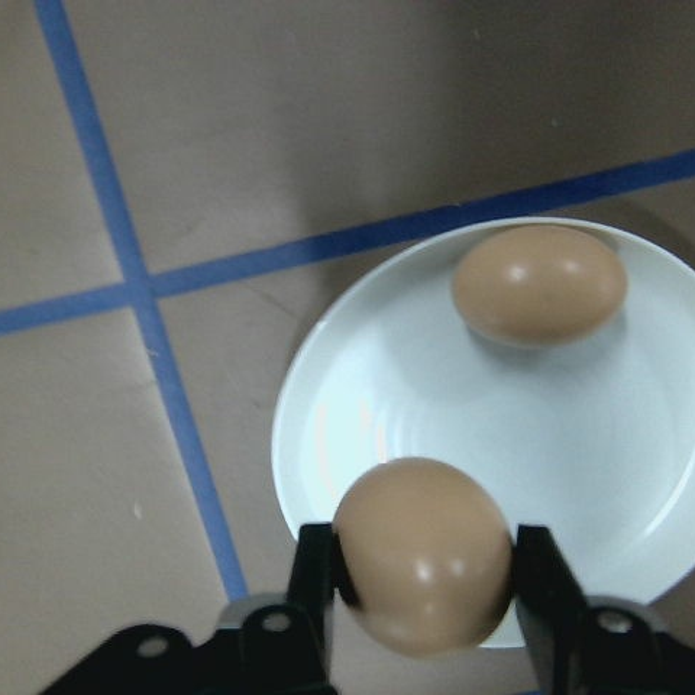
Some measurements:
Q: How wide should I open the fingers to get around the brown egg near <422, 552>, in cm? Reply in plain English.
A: The brown egg near <422, 552> is approximately 3.7 cm in width.
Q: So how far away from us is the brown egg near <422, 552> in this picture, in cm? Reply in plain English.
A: The brown egg near <422, 552> lies at roughly 13.9 cm from the camera.
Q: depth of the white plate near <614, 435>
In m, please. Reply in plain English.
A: The white plate near <614, 435> appears at a camera distance of 0.268 m.
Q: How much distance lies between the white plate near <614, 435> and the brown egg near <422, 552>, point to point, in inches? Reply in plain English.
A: The estimated distance from the brown egg near <422, 552> to the white plate near <614, 435> is 6.2 in.
